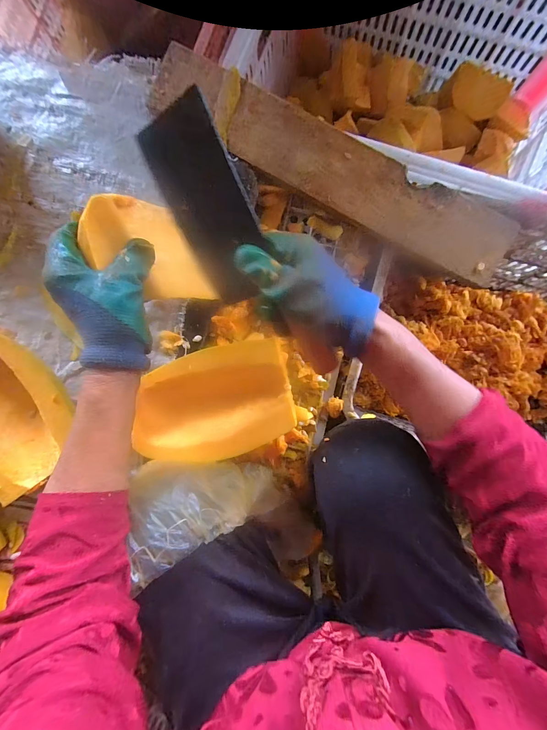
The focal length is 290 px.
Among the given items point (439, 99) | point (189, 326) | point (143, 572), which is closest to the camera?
point (143, 572)

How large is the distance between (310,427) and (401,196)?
33.4 cm

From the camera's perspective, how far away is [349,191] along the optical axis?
398 millimetres

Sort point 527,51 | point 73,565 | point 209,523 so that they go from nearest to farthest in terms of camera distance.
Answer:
point 73,565, point 209,523, point 527,51

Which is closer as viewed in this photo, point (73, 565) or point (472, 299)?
point (73, 565)

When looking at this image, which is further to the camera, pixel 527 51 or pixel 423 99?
pixel 423 99

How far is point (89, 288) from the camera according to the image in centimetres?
23.7

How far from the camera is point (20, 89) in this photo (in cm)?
43.3

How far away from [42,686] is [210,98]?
1.983 feet

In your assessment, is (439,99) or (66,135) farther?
(439,99)

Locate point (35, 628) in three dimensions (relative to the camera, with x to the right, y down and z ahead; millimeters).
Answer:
(-164, 182, 201)

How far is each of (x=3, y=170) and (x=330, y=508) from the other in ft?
2.096

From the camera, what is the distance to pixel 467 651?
21.7 cm

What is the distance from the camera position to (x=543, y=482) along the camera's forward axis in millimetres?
210

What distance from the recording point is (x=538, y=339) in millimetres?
636

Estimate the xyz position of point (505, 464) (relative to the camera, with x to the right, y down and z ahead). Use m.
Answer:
(0.172, 0.074, 0.217)

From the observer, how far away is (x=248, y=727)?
19.5 centimetres

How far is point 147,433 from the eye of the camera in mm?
378

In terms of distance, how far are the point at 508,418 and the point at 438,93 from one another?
71.6 centimetres

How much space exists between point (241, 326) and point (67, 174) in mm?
337

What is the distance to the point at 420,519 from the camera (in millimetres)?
258

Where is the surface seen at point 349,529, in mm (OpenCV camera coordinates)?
(72, 157, 278)

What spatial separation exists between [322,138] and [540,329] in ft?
2.001
